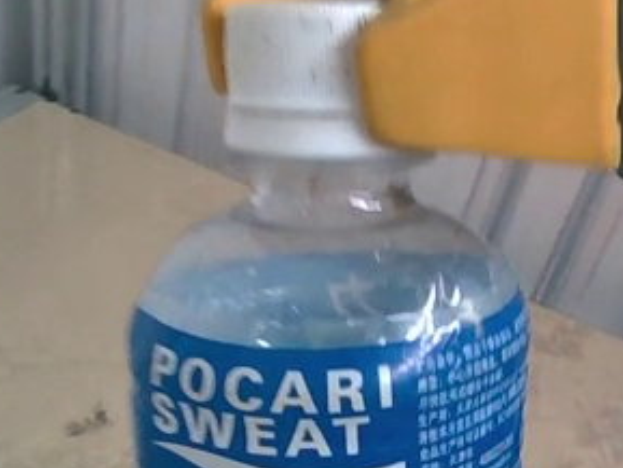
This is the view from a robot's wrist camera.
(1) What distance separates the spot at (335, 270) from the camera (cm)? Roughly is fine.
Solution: 12 cm
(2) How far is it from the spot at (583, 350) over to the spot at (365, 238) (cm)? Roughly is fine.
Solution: 64 cm
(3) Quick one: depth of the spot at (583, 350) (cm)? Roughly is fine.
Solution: 72 cm
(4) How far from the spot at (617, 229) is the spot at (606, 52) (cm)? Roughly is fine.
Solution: 70 cm
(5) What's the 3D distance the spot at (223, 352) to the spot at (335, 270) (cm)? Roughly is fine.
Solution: 2 cm
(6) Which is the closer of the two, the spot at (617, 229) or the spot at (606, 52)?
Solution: the spot at (606, 52)
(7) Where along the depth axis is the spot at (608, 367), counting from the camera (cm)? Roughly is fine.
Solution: 70 cm
